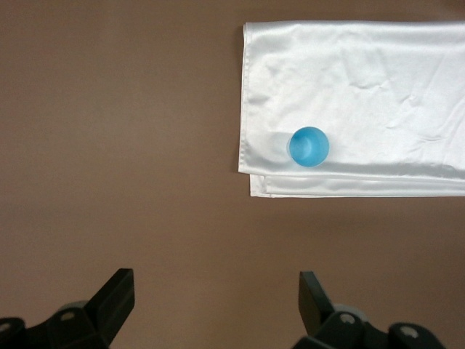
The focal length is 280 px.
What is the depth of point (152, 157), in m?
0.607
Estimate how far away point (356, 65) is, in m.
0.582
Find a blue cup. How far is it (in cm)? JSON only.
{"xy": [309, 145], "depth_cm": 54.3}
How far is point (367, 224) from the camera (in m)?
0.617
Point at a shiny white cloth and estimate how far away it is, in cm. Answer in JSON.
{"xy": [380, 85], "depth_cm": 58.6}
